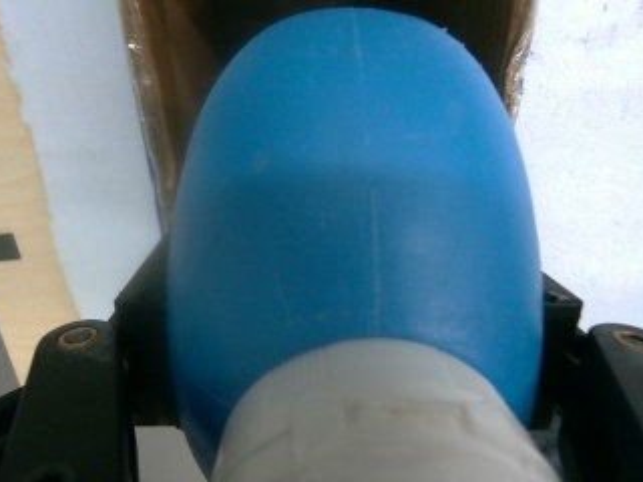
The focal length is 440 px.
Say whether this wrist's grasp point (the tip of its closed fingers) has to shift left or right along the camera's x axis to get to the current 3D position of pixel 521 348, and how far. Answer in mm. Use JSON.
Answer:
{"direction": "right", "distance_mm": 34}

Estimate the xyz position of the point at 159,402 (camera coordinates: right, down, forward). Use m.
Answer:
(-0.031, 0.031, 0.081)

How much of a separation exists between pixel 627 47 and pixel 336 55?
276 millimetres

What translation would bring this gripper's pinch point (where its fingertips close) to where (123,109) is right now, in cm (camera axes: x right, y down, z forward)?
(-12.7, -9.3, 15.7)

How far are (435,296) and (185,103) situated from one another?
4.24 inches

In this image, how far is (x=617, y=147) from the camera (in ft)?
0.964

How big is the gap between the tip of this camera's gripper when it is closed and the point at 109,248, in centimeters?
24.6

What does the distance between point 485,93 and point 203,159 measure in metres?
0.051

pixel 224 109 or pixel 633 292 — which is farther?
pixel 633 292

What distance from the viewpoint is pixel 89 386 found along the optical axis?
0.197 ft

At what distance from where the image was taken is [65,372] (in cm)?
6.2

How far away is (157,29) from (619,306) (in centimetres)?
36.0

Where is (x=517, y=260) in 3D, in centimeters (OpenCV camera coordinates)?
(3.2, 0.3, 7.5)

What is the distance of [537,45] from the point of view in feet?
0.873

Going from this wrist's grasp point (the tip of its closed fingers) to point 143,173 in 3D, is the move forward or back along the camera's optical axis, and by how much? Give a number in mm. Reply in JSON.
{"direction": "forward", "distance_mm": 173}

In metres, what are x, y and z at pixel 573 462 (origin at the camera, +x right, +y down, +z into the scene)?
(0.042, 0.037, 0.076)

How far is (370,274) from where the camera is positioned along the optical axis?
65 mm

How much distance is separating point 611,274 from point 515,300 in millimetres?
308

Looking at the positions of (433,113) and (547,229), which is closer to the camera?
(433,113)

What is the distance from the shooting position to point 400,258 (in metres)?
0.066

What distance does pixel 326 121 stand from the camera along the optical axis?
2.76 inches

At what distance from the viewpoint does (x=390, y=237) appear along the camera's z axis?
0.218 feet

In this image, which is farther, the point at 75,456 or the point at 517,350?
the point at 517,350

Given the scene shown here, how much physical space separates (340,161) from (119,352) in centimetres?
4.8

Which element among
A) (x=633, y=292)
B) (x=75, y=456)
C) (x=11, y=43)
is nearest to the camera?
(x=75, y=456)

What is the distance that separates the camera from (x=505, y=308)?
72 mm

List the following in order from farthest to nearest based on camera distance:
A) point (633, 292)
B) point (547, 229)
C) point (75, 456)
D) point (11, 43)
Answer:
point (633, 292)
point (547, 229)
point (11, 43)
point (75, 456)
